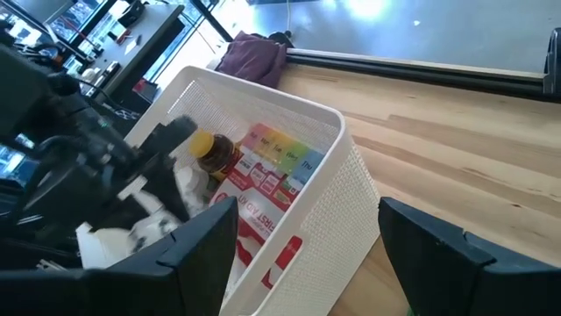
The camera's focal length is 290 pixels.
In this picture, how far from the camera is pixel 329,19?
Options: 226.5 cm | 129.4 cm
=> 226.5 cm
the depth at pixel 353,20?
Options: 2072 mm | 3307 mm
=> 2072 mm
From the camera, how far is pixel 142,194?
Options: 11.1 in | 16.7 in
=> 11.1 in
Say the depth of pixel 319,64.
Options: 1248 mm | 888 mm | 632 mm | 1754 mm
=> 632 mm
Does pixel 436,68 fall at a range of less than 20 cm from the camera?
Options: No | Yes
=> No
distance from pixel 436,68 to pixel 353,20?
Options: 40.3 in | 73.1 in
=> 73.1 in
